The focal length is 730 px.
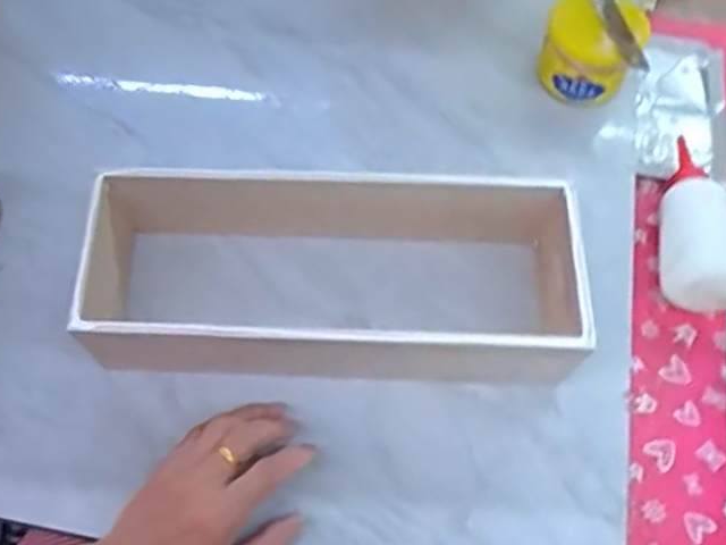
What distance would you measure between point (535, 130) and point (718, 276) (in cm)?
19.7

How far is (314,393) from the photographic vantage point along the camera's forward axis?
53.5 centimetres

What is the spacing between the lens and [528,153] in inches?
25.59

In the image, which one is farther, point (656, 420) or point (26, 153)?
point (26, 153)

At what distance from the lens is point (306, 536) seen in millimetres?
492

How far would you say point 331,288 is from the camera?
565mm

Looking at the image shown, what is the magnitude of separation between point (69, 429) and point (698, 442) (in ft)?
1.516

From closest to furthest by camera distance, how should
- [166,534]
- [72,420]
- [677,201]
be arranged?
[166,534], [72,420], [677,201]

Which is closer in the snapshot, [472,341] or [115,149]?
[472,341]

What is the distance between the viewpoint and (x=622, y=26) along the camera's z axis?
0.609 m

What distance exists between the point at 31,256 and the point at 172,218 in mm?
139

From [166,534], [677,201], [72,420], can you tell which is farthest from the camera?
[677,201]

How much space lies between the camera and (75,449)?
0.519 meters

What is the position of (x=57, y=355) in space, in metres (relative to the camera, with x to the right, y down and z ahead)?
(-0.235, 0.064, 0.545)

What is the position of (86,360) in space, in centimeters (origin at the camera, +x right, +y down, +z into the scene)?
(-21.1, 6.7, 54.4)

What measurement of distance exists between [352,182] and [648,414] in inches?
11.05

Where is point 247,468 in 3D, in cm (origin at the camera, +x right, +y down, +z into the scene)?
(-7.4, 12.6, 46.3)

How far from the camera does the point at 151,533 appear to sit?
449 millimetres

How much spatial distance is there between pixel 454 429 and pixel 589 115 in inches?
12.47

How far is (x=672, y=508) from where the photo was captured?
52.6 centimetres

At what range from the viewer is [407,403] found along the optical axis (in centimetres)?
53.3

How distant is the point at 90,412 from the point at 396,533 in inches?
9.46

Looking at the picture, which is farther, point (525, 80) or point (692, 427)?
point (525, 80)
